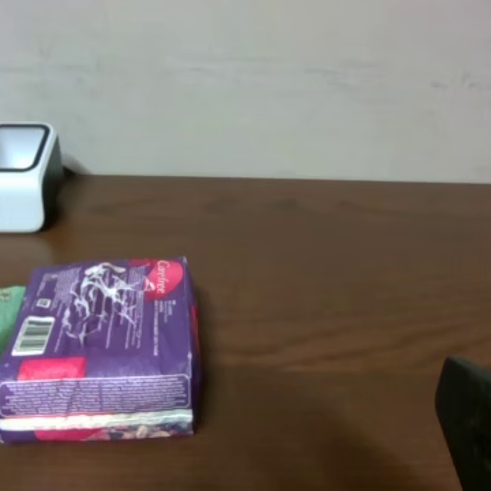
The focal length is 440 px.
Operator: The purple pack is to the right of the end effector, true?
Options: Yes | No
Robot: No
Operator: Measured only along the gripper's pointing direction, how far away from the fingertips is the purple pack?
Options: 9.5 inches | 4.6 inches | 19.4 inches
Robot: 4.6 inches
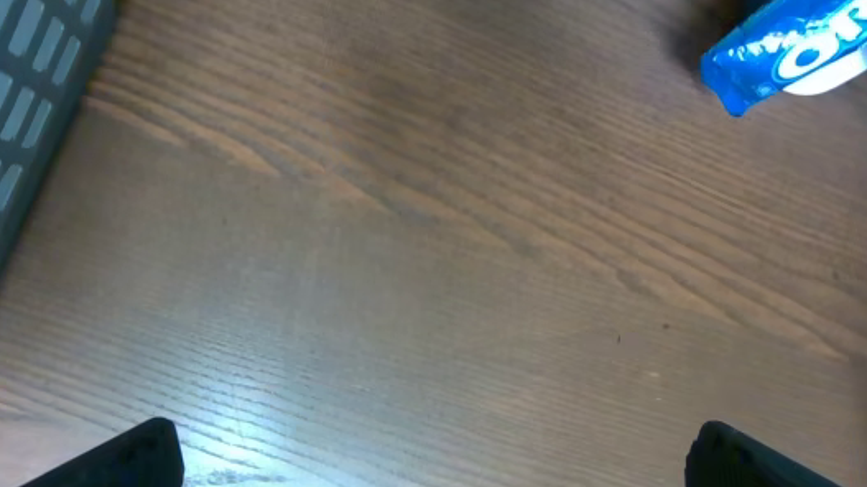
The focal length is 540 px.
Operator: The grey basket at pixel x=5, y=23 is to the right of the end effector, true?
Options: Yes | No
Robot: No
Operator: Measured only along the gripper's pointing direction, how far away from the fingertips is the grey basket?
Options: 1.8 inches | 6.6 inches | 12.5 inches | 3.5 inches
Robot: 6.6 inches
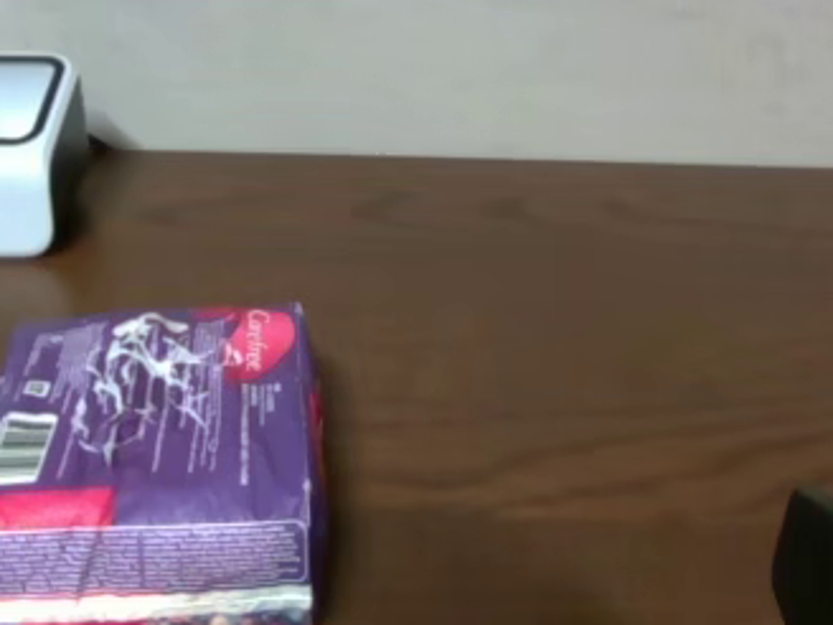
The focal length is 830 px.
Operator: The purple pack is to the right of the end effector, true?
Options: Yes | No
Robot: No
Operator: Measured only along the gripper's pointing direction, how far away from the fingertips is the purple pack?
Options: 4.6 inches | 3.1 inches
Robot: 4.6 inches
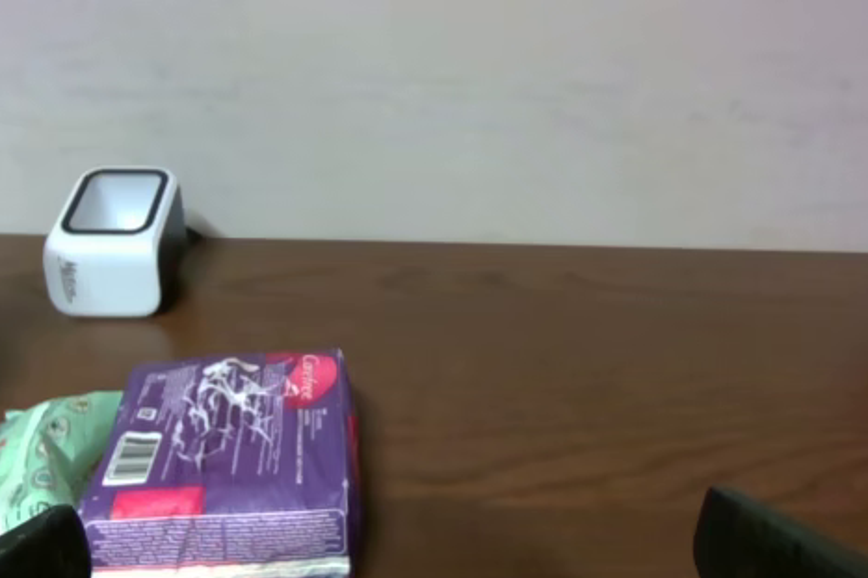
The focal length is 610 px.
Operator: The purple pack is to the right of the end effector, true?
Options: Yes | No
Robot: No
Operator: Measured only along the gripper's pointing direction, how far away from the fingertips is the purple pack?
Options: 2.3 inches | 4.8 inches | 10.1 inches
Robot: 4.8 inches
